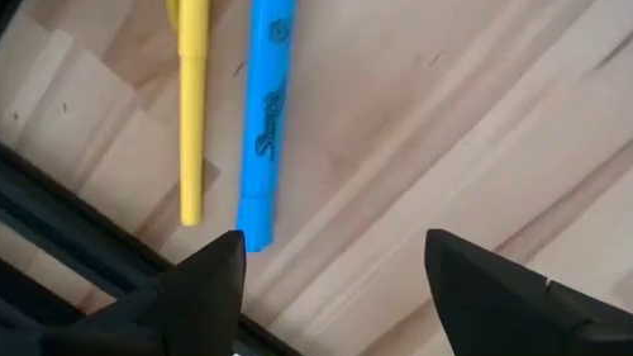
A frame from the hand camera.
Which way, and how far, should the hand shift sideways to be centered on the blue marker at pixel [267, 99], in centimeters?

Approximately 2.4 cm left.

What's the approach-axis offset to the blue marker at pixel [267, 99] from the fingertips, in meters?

Close to 0.069 m.

